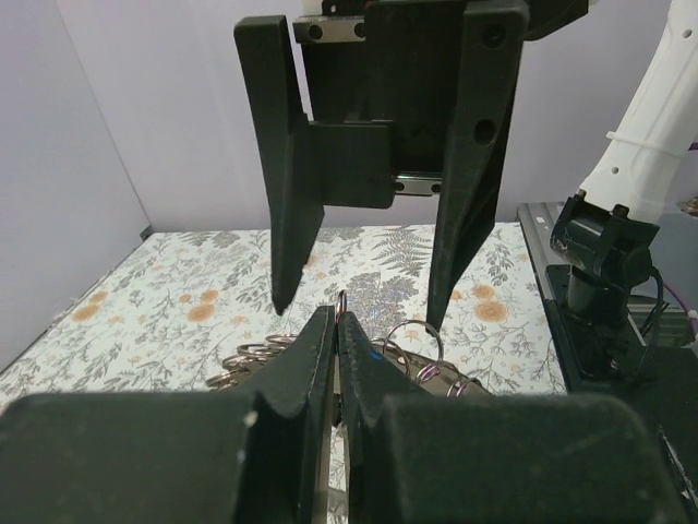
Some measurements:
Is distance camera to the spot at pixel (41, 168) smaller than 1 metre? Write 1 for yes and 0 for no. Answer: 1
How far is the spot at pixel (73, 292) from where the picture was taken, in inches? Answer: 28.7 inches, roughly.
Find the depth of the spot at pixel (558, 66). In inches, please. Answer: About 24.5 inches from the camera.
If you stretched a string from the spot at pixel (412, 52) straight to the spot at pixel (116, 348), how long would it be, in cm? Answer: Looks like 57.3 centimetres.
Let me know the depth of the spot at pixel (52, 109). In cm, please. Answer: About 69.3 centimetres from the camera.
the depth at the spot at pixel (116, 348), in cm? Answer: About 58.7 centimetres.
